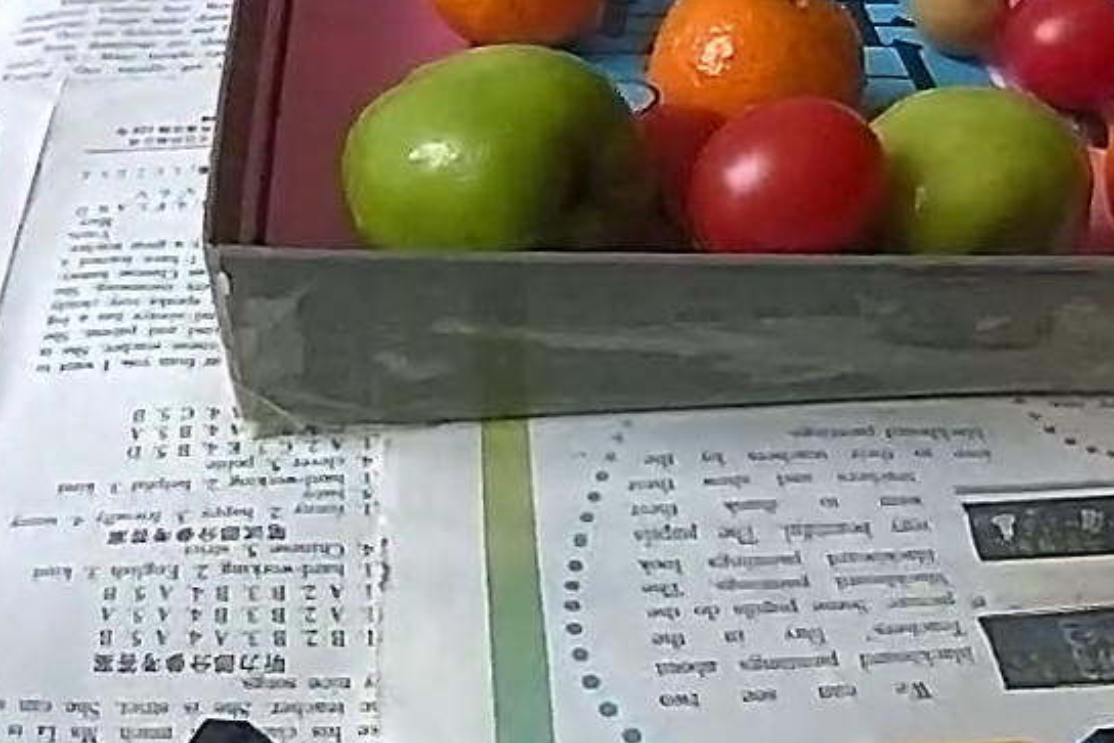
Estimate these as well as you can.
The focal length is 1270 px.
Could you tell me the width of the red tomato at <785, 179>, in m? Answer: roughly 0.030m
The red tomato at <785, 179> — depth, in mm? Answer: Approximately 187mm.
